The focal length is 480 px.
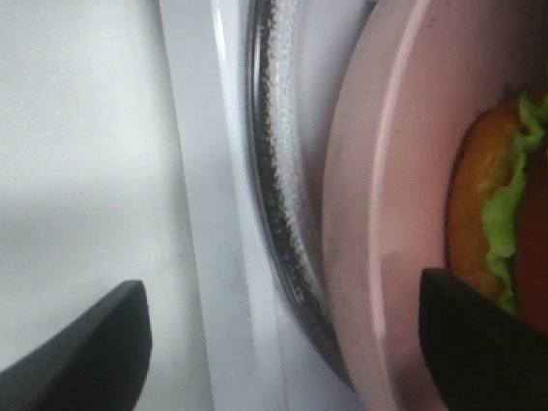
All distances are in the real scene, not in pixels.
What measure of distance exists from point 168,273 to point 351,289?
75 millimetres

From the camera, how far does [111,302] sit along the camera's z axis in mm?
104

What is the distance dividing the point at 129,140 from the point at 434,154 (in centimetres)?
10.0

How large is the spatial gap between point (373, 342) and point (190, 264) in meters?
0.080

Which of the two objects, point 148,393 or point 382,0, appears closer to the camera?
point 382,0

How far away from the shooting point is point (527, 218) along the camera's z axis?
0.142 meters

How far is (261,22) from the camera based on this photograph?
0.404 feet

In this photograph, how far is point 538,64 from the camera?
191 mm

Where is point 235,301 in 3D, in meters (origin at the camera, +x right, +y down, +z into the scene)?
(-0.011, 0.027, 0.138)

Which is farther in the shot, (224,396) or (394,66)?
(224,396)

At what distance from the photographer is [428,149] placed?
0.160 metres

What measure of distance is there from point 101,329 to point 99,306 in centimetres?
1.0

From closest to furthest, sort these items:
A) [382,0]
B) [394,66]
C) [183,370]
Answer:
[394,66]
[382,0]
[183,370]

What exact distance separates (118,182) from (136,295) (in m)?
0.054

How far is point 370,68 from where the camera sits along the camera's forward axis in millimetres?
112

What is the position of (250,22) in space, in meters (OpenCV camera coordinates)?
(-0.006, -0.047, 0.124)

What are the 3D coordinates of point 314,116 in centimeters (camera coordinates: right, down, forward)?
(1.2, -2.6, 14.2)

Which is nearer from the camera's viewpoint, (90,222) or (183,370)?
(90,222)

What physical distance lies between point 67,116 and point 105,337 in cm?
7.5

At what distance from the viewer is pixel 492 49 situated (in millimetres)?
174

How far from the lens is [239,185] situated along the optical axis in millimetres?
128

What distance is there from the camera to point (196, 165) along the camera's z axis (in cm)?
14.1

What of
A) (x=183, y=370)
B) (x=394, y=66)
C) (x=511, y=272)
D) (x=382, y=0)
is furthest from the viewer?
(x=183, y=370)
